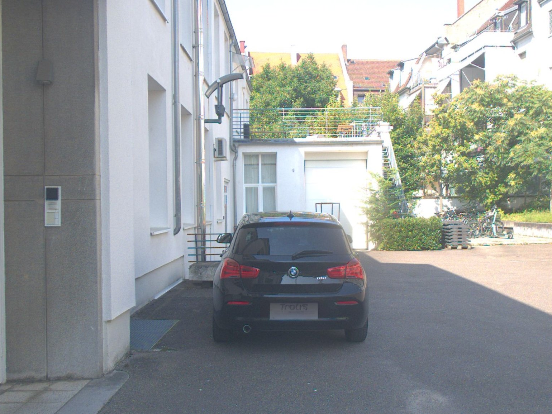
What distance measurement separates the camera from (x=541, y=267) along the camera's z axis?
552 inches

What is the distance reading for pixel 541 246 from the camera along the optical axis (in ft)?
66.5

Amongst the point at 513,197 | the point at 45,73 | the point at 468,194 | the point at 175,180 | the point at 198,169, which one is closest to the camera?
the point at 45,73

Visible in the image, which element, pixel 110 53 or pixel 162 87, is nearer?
pixel 110 53

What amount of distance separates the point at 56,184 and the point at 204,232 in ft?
27.6

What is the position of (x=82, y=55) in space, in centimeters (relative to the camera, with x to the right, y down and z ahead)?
(-168, -126, 508)

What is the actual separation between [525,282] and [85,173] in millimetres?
9216

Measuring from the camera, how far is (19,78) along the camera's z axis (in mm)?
5027

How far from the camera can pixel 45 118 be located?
503 centimetres

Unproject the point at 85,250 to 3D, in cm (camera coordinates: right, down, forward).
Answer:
(-166, 36, 510)

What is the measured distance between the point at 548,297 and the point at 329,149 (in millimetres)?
13176

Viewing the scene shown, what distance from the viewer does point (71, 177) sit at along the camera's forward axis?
5.07 m

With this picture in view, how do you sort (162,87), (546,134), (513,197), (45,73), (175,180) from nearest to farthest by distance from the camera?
(45,73), (162,87), (175,180), (546,134), (513,197)

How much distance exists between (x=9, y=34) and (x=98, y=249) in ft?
6.23

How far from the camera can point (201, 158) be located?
13288 mm

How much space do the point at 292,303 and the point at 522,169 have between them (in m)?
24.9

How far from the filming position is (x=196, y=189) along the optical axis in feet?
44.5

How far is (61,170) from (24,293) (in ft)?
3.44

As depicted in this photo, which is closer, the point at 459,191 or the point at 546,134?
the point at 546,134

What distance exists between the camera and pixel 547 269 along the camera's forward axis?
13493 millimetres

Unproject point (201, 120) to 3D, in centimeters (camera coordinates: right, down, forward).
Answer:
(-170, -189, 1328)

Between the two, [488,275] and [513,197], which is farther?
[513,197]

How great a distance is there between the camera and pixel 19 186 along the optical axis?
5.02m
